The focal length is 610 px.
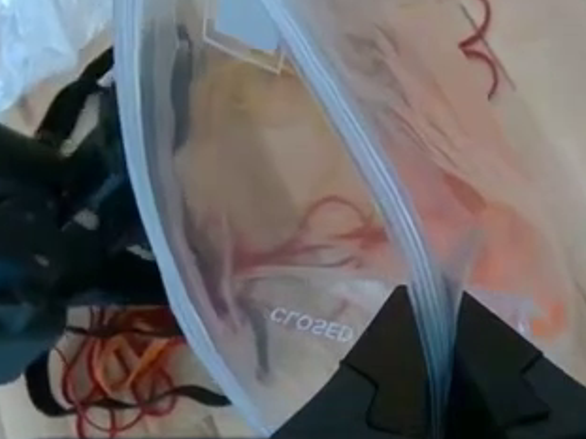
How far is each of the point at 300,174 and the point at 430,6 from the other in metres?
0.110

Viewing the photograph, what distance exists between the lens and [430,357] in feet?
0.252

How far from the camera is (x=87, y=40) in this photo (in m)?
0.403

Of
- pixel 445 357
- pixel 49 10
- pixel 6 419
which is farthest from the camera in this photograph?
pixel 49 10

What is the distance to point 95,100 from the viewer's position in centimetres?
38.7

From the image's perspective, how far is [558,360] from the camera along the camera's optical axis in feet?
0.848

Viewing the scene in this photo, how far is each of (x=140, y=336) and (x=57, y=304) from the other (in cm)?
10.4

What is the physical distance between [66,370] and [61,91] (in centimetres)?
17.0

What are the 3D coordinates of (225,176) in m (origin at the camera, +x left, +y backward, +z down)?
(0.036, -0.346, -0.024)

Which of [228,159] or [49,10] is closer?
[228,159]

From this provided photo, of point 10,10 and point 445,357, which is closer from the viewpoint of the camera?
point 445,357

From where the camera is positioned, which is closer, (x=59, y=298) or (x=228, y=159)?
(x=59, y=298)

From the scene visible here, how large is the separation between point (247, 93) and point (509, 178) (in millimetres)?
152

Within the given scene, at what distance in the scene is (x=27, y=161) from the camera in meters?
0.265

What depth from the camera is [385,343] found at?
0.253ft

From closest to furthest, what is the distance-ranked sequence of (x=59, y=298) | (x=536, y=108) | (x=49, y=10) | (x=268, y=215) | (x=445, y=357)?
(x=445, y=357) < (x=59, y=298) < (x=536, y=108) < (x=268, y=215) < (x=49, y=10)

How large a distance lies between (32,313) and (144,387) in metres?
0.117

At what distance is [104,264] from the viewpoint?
283 mm

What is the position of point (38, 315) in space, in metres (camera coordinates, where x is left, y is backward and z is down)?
(0.096, -0.247, 0.037)

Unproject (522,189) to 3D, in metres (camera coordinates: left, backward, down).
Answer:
(-0.107, -0.275, -0.014)

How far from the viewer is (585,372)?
25.3 cm

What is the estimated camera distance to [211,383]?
329 mm

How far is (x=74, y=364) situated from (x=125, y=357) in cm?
3.6
